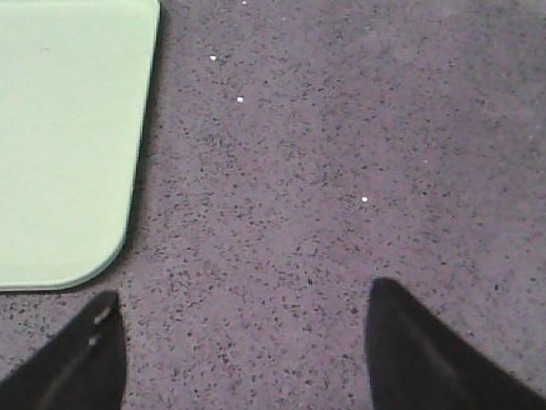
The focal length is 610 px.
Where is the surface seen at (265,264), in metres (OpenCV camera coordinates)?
(-0.004, 0.032, 0.332)

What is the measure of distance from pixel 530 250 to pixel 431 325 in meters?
0.265

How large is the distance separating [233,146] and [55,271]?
12.9 centimetres

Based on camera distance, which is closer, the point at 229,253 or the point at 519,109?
the point at 229,253

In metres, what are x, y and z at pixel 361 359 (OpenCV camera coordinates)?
(0.042, 0.073, 0.301)

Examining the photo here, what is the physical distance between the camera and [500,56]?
16.93 inches

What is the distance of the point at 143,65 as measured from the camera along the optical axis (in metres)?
0.424

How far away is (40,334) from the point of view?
1.013ft

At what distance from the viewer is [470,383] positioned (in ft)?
0.266

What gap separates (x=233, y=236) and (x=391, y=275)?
0.286ft

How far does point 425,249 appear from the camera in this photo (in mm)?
337

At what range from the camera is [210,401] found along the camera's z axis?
28.9 cm

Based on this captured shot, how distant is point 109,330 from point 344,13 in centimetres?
41.0

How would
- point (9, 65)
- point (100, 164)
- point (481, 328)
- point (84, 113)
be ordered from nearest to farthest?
point (481, 328) < point (100, 164) < point (84, 113) < point (9, 65)

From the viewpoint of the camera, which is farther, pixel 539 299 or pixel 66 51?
pixel 66 51

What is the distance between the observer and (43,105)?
1.318 feet

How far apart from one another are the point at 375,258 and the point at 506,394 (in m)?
0.257

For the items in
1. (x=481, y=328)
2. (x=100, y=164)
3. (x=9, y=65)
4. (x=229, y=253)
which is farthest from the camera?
(x=9, y=65)

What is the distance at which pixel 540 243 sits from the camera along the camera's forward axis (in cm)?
33.9

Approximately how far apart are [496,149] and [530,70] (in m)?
0.080

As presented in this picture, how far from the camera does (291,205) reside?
35.6 cm

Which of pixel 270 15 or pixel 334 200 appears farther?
pixel 270 15

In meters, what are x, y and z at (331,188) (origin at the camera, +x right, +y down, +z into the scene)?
(0.034, -0.010, 0.363)
